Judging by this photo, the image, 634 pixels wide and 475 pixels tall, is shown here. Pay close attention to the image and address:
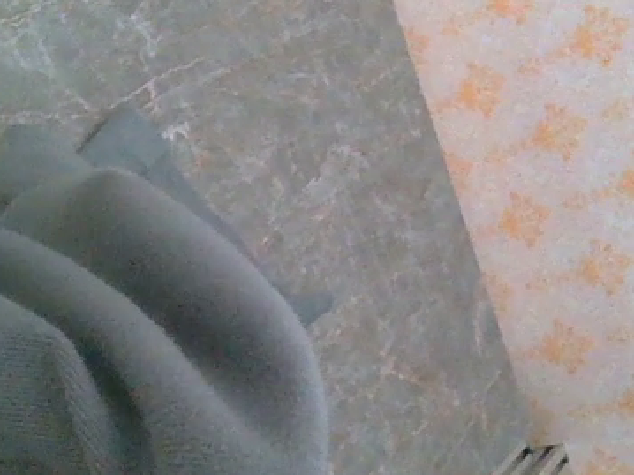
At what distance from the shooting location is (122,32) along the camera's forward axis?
0.42 metres

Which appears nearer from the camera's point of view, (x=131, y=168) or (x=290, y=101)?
(x=131, y=168)

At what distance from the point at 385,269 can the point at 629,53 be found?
0.31 m

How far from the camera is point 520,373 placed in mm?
760

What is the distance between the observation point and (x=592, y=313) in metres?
0.71

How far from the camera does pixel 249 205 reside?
0.46m

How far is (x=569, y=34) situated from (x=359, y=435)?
0.44m

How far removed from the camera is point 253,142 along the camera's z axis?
485 mm

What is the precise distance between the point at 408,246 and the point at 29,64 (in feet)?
1.16

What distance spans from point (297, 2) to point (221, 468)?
550 mm

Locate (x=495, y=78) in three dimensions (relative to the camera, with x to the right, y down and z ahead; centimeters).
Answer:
(18.2, -16.2, 73.2)

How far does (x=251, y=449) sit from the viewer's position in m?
0.08

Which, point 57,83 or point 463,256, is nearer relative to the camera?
point 57,83

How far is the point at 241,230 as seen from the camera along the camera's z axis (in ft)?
1.47

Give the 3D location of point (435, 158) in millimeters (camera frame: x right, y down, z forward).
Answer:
(116, -77, 696)

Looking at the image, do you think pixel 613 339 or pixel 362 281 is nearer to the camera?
pixel 362 281

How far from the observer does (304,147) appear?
53.0 cm
